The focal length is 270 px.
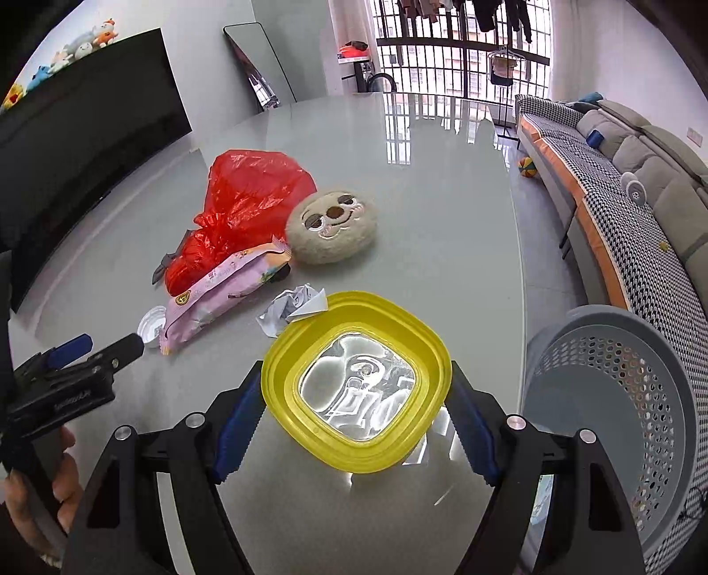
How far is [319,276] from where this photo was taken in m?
0.216

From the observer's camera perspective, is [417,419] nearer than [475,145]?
Yes

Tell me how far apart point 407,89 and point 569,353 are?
3.948 meters

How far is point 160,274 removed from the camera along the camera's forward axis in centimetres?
24.1

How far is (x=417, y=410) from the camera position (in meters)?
0.098

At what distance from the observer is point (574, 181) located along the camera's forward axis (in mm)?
871

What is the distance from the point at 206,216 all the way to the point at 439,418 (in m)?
0.229

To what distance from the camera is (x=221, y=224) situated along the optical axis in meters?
0.201

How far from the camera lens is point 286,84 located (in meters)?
1.683

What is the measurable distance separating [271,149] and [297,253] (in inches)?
15.19

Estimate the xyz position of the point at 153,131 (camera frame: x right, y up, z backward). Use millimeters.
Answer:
(-1091, 923, -938)

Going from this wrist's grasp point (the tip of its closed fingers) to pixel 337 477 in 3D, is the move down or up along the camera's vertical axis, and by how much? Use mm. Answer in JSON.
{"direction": "down", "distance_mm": 58}

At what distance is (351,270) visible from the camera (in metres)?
0.215

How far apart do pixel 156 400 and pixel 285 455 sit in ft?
0.390

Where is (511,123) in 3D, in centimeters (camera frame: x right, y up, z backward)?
(195.6, 223.5, -244.2)

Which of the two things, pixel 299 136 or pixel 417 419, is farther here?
pixel 299 136

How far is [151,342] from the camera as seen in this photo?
187 mm

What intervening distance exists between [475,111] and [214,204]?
0.690 meters

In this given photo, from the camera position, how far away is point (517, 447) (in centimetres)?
5.9

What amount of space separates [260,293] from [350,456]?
0.525ft

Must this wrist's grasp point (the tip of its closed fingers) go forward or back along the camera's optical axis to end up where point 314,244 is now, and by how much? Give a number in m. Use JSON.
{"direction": "forward", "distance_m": 0.063}

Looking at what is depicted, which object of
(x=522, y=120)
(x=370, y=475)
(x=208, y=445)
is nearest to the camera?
(x=208, y=445)

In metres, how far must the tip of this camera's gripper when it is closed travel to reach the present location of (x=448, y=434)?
0.062

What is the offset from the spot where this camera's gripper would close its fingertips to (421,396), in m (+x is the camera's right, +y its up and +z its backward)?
(0.026, -0.002, 0.026)

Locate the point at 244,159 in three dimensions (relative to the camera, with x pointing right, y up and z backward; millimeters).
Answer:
(-89, 115, -186)

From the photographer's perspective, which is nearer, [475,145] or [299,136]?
[475,145]

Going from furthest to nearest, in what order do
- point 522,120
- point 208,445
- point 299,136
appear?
1. point 522,120
2. point 299,136
3. point 208,445
